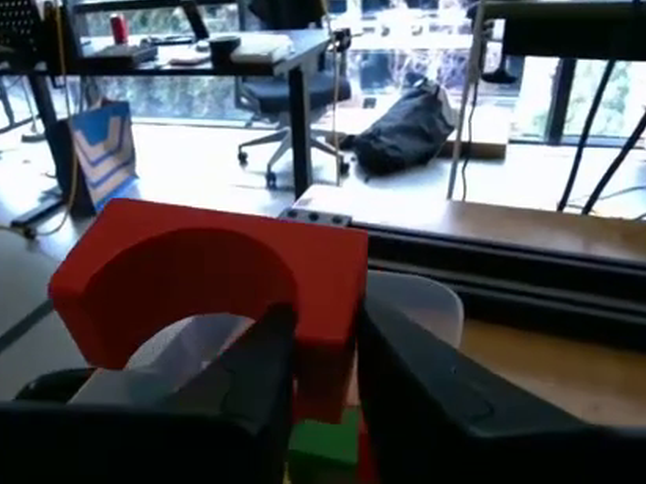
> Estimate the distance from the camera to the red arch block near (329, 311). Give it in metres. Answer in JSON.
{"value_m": 0.09}
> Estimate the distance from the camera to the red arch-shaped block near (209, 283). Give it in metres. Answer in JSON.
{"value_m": 0.12}
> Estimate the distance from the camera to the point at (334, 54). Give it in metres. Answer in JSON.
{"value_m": 2.27}
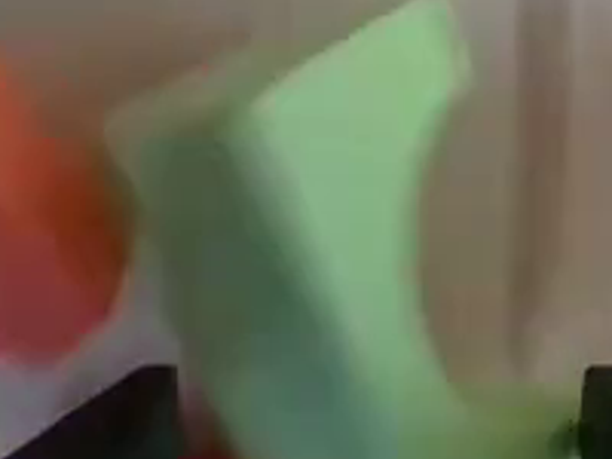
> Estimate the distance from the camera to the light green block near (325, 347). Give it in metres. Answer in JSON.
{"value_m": 0.09}
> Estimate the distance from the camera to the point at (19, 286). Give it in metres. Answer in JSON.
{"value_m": 0.10}
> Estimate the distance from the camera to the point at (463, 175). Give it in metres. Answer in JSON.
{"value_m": 0.12}
